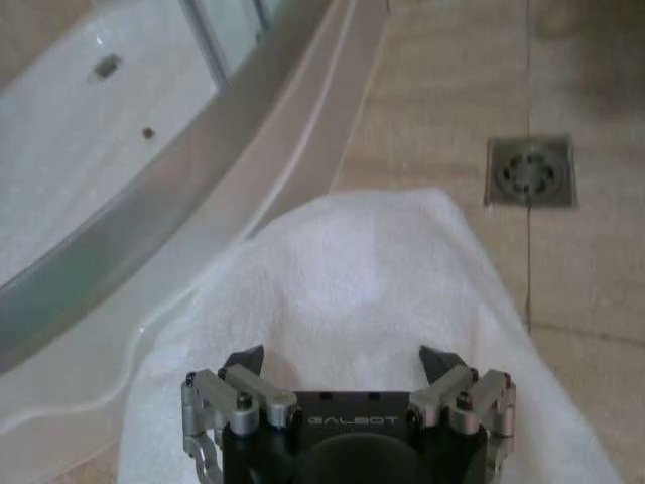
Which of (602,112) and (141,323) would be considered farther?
(602,112)

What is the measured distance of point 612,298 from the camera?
0.37 metres

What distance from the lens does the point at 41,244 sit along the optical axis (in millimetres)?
570

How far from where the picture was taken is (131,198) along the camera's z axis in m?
0.37

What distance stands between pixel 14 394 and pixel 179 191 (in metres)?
0.28

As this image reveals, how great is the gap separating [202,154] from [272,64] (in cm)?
14.4

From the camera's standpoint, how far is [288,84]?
48.0cm

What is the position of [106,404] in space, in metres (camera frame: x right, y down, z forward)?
(-0.306, 0.164, 0.449)

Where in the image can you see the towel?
(372, 293)

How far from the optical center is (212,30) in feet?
1.29

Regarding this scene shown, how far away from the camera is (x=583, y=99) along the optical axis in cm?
50.9

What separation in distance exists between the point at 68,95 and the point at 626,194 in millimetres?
1179

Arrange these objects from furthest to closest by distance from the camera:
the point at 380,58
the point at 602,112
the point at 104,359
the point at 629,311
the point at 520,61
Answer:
the point at 380,58
the point at 520,61
the point at 602,112
the point at 104,359
the point at 629,311

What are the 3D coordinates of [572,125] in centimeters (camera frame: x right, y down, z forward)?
(37.4, -13.8, 49.3)

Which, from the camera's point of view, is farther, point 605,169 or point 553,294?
point 605,169

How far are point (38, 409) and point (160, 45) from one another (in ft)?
2.29

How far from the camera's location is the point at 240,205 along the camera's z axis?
44.4cm

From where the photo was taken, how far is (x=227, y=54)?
0.41 metres
